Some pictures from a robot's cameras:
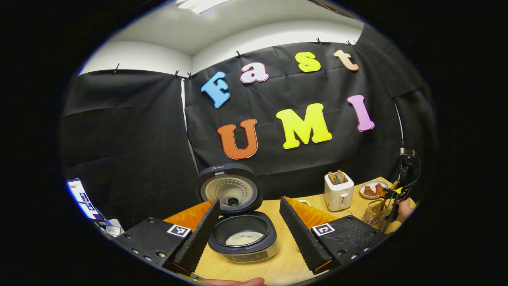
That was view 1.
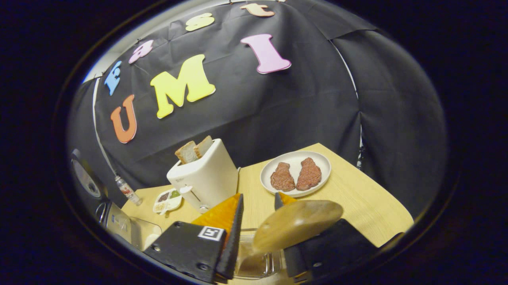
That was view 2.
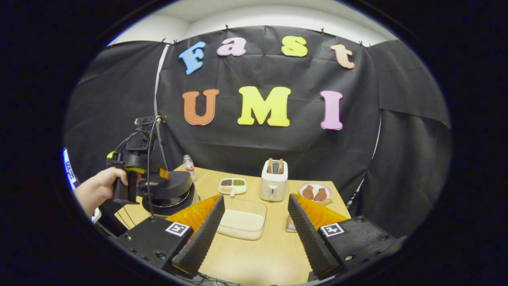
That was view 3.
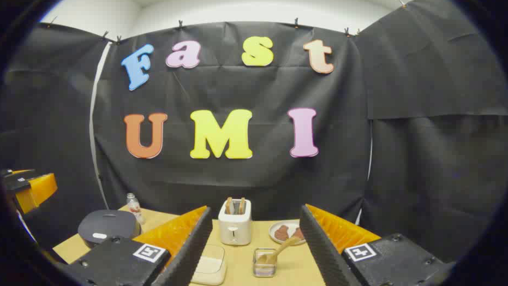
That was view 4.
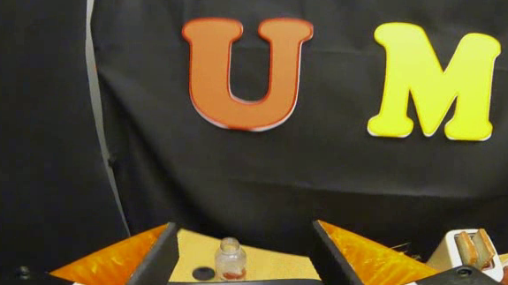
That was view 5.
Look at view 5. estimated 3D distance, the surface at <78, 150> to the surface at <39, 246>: 37.0 cm
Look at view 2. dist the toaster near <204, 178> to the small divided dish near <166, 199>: 31.7 cm
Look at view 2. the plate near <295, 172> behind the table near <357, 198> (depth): 16.1 cm
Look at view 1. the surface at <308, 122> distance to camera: 75.0 cm
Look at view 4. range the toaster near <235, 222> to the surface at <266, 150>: 49.2 cm
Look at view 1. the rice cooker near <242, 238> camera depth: 32.9 cm
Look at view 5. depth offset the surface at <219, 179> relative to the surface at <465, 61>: 22.7 cm
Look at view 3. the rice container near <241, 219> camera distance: 45.1 cm
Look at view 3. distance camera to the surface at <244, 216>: 47.4 cm
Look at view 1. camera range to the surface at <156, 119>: 73.4 cm
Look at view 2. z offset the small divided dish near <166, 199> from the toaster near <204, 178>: 12.5 cm
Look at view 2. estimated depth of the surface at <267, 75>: 49.1 cm
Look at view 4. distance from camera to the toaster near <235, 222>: 59.1 cm
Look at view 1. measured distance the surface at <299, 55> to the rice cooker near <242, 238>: 130.9 cm
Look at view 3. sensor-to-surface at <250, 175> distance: 95.6 cm
